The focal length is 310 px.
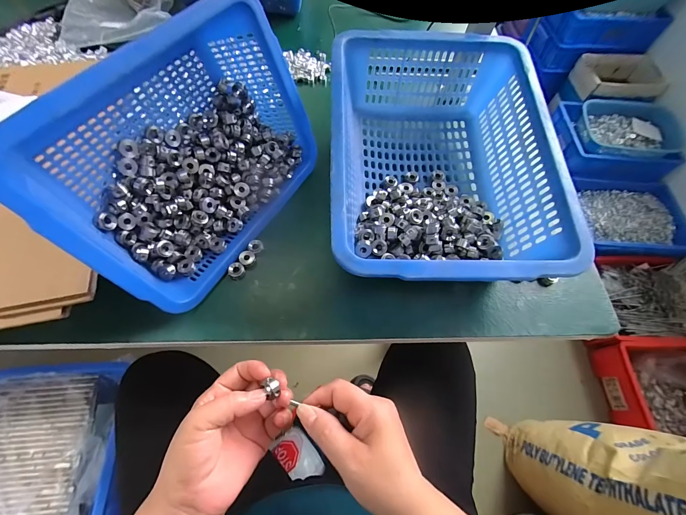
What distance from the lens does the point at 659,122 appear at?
4.294ft

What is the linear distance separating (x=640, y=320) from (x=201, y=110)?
149.7 cm

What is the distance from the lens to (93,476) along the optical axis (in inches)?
22.69

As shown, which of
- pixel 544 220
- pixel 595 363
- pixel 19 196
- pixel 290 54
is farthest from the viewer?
pixel 595 363

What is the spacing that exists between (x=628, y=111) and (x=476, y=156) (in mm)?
1399

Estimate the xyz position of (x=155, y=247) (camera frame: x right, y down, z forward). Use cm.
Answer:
(-22.4, -1.2, 37.6)

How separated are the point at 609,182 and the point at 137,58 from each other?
1.674 meters

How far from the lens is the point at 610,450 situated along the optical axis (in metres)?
0.730

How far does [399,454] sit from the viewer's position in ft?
0.814

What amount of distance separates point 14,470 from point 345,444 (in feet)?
2.380

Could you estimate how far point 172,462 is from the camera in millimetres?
252

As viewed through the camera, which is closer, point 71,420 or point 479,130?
point 479,130

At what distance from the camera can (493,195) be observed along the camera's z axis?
456mm

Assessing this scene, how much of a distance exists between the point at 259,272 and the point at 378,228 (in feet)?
0.540

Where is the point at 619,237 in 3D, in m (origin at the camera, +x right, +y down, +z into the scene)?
(1.103, -0.078, 1.258)

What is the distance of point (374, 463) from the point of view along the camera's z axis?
0.790 feet

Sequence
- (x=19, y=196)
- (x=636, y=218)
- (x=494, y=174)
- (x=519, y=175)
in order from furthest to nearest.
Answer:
1. (x=636, y=218)
2. (x=494, y=174)
3. (x=519, y=175)
4. (x=19, y=196)

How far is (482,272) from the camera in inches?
12.44

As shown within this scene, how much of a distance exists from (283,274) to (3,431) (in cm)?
66.2

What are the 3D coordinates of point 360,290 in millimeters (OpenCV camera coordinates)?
(23, 43, 415)

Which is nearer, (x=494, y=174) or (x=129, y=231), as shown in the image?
(x=129, y=231)

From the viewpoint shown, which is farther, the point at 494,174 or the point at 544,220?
the point at 494,174

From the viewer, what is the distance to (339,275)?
42.4 cm
